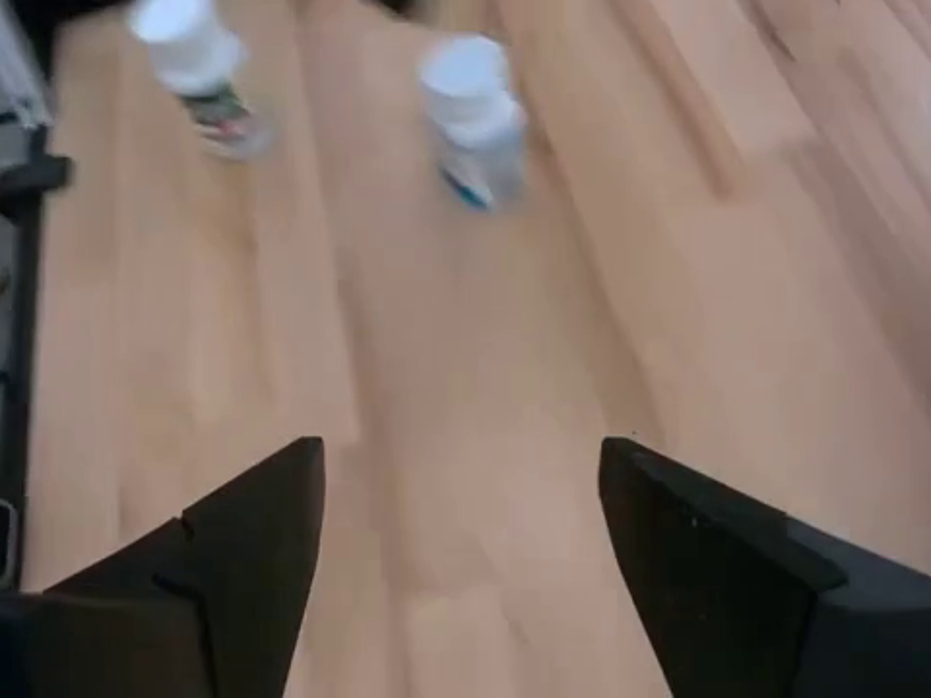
Question: In a horizontally flipped, selfie-style version of this photo, is the white cap near (196, 51) on the right or left?
Answer: right

Question: Would tapping the white cap near (196, 51) from the right move it closer to the middle of the image?
Answer: no

